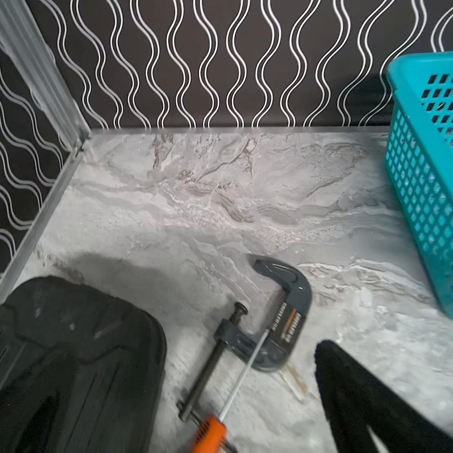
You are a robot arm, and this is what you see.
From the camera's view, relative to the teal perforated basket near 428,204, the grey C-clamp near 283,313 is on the left.
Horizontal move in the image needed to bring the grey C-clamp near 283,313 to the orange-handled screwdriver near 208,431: left.
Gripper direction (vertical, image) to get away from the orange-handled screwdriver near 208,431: up.
